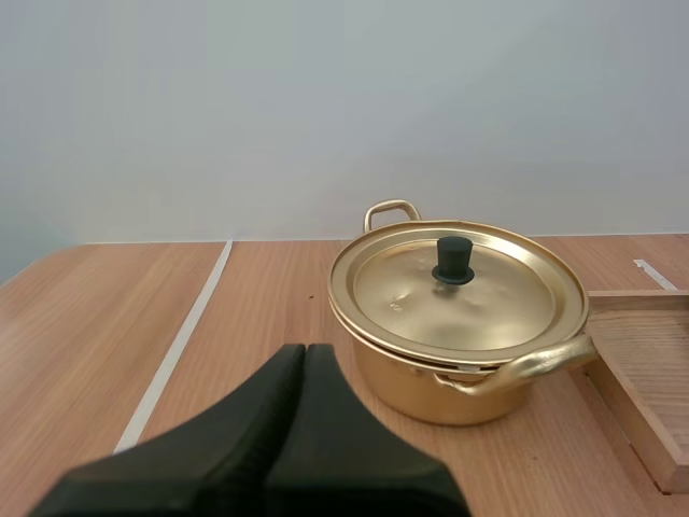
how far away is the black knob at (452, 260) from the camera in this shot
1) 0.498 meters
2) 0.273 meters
2) 0.273 meters
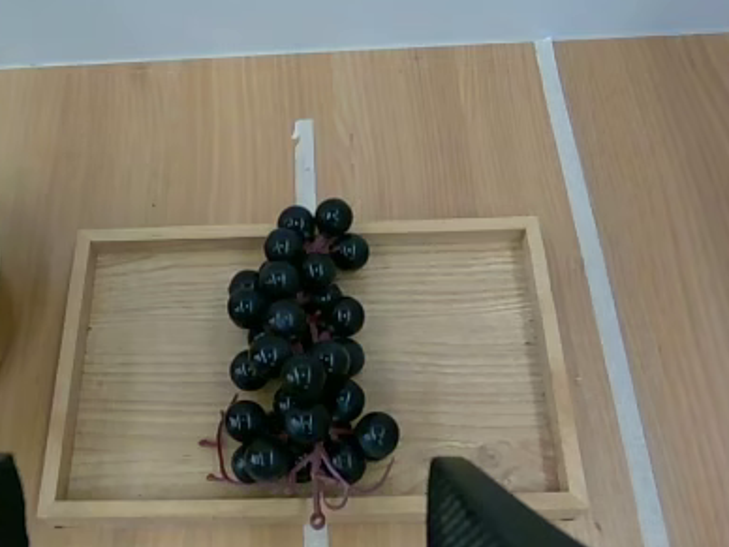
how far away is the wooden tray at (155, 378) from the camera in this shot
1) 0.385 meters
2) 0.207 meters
1) 0.385 meters
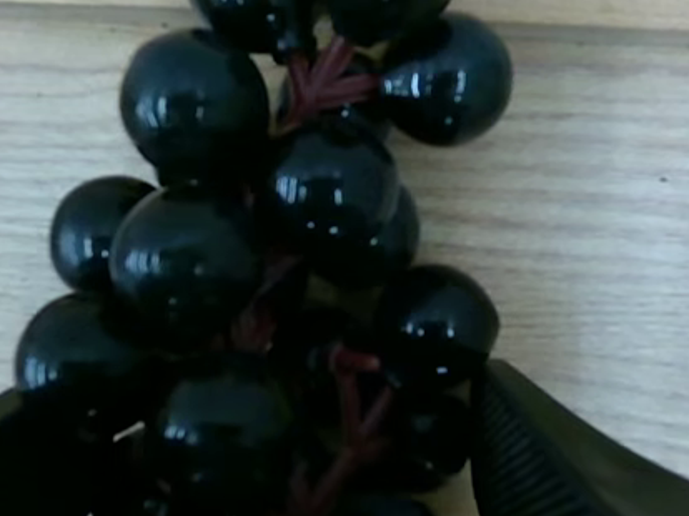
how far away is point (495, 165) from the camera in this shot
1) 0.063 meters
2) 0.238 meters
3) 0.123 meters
3) 0.123 meters
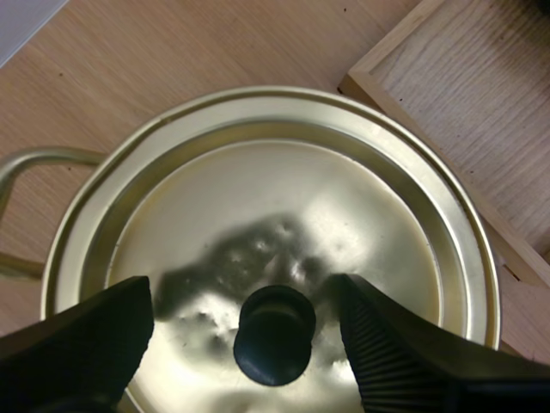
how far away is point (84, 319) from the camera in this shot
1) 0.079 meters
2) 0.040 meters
1) 0.079 meters
